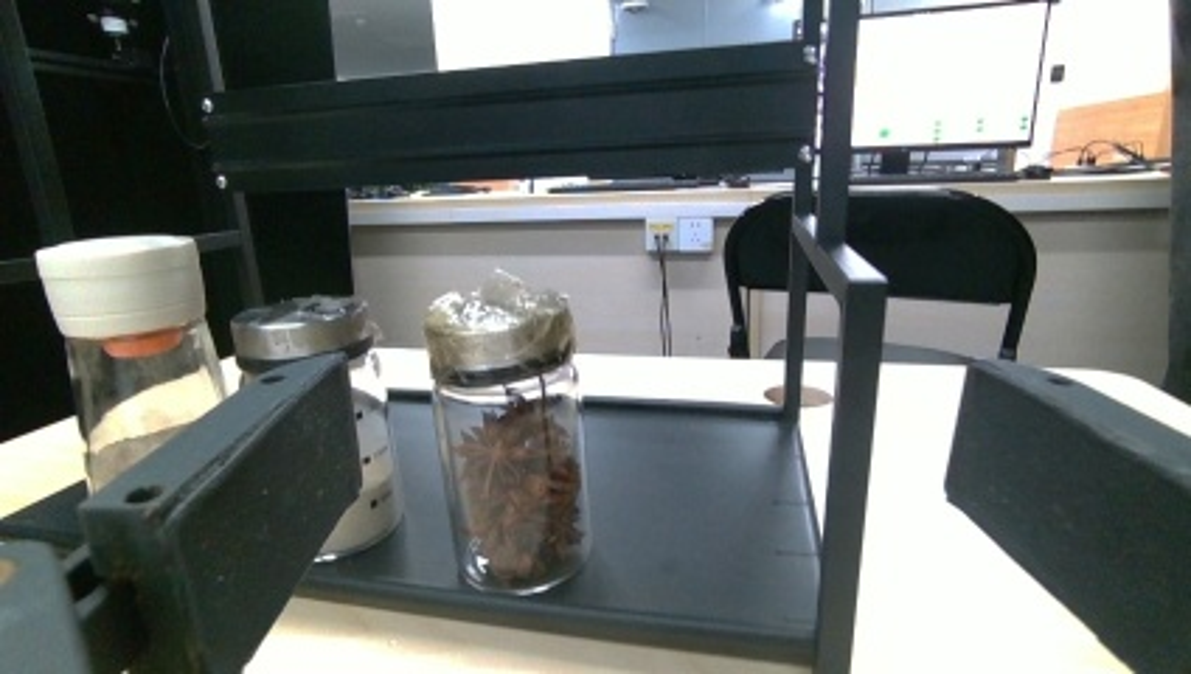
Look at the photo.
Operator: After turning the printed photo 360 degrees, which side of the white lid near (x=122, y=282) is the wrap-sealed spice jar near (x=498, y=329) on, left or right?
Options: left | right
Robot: right
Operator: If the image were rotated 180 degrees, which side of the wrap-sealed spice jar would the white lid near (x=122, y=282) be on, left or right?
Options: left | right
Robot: right
